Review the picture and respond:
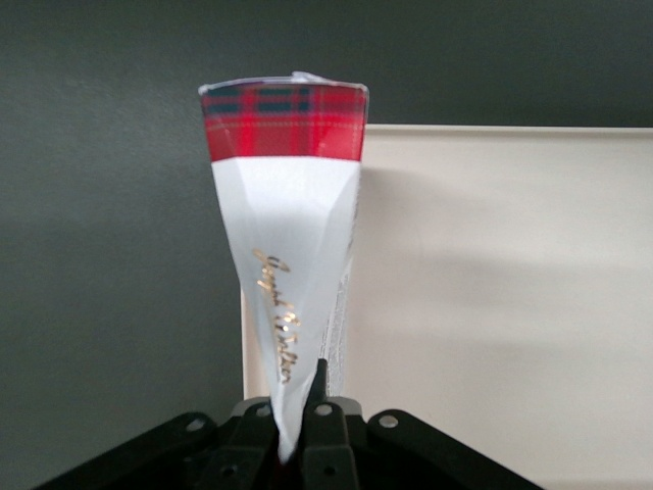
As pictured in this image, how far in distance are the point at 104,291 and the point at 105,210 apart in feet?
0.184

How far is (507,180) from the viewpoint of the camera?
0.271m

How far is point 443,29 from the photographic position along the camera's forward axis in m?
0.259

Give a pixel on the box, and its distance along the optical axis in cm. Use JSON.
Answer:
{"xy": [286, 255], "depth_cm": 9.8}

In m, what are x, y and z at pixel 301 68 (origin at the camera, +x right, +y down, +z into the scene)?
(-0.018, -0.120, 0.260)

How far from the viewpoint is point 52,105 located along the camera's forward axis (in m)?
0.258

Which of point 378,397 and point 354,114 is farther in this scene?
point 378,397

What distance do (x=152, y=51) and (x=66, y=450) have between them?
28.7 cm

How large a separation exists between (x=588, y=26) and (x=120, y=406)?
0.415m

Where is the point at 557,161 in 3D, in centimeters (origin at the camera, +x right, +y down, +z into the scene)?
(15.7, -6.1, 27.0)

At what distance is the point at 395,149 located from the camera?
26.7cm

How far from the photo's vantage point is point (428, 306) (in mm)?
279

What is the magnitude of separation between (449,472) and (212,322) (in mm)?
219

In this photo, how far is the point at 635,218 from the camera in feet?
0.904

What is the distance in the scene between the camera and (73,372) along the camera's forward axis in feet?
0.918

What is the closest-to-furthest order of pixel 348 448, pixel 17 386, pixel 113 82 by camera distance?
1. pixel 348 448
2. pixel 113 82
3. pixel 17 386

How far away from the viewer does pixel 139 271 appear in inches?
10.74

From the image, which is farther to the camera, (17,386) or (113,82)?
(17,386)
